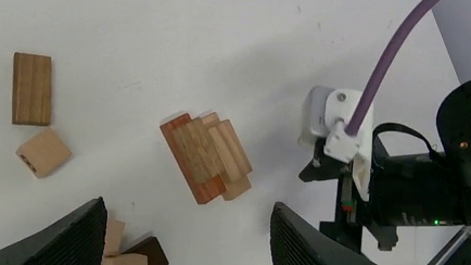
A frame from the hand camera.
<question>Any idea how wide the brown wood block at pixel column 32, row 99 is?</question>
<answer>That'd be about 0.030 m.</answer>
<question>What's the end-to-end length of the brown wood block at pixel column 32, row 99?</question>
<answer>My estimate is 0.060 m.</answer>
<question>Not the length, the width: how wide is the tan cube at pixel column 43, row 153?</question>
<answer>That'd be about 0.032 m.</answer>
